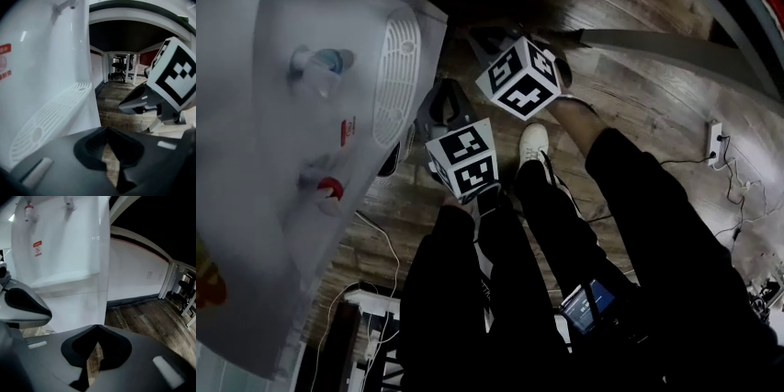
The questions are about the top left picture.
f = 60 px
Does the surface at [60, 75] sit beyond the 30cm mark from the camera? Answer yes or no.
No.
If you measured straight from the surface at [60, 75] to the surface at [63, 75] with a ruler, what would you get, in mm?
7mm
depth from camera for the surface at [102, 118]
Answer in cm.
Somewhere near 60.0cm.
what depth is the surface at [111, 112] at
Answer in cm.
The surface at [111, 112] sits about 64.1cm away.
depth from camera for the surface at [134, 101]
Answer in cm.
Roughly 11.2cm.
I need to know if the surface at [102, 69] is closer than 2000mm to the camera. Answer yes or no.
Yes.
